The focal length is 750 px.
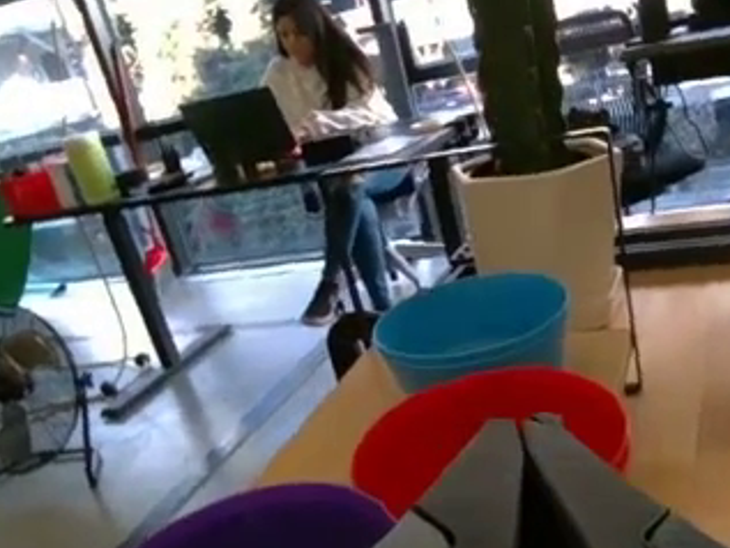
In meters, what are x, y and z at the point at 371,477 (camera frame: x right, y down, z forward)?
(0.004, 0.092, 0.335)

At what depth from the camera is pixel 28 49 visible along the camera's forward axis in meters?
4.044

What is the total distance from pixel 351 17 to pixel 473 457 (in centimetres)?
370.7

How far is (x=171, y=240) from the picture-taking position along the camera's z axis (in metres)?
4.193

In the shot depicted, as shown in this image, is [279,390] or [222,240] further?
[222,240]

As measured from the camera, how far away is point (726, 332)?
0.553m

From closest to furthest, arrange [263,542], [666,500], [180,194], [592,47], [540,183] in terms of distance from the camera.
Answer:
1. [263,542]
2. [666,500]
3. [540,183]
4. [180,194]
5. [592,47]

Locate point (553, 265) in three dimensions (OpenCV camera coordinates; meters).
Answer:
(0.147, -0.006, 0.567)

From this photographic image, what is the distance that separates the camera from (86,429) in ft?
8.470

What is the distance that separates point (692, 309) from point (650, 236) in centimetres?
15.7

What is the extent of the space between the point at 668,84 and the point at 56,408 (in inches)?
88.34

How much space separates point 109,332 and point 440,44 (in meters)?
2.055

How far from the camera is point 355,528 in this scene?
0.950 ft

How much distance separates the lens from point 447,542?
0.065 meters

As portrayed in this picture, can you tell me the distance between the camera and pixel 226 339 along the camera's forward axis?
3411 millimetres

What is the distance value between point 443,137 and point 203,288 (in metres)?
2.349

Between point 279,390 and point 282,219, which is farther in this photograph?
point 282,219

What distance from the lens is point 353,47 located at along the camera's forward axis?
3.077 m

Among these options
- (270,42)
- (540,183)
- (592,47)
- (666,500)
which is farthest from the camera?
(270,42)

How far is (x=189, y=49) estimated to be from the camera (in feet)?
12.748

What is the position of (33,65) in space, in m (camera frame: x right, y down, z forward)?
(-1.675, -1.057, 4.066)

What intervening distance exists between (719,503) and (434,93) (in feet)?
10.849
